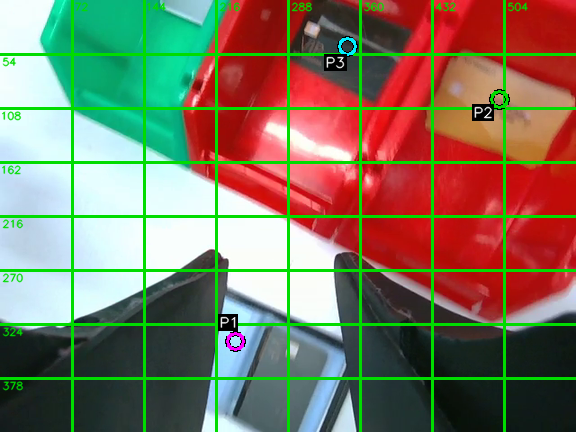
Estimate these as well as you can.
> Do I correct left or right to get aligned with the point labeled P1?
Left, that's it.
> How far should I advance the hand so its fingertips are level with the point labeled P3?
About 195 mm, forward only.
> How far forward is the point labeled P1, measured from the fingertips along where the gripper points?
28 mm more.
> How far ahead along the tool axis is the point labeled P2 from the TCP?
I'd say 144 mm.
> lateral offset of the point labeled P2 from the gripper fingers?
My estimate is 156 mm right.
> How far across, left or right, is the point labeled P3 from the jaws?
Approximately 50 mm right.
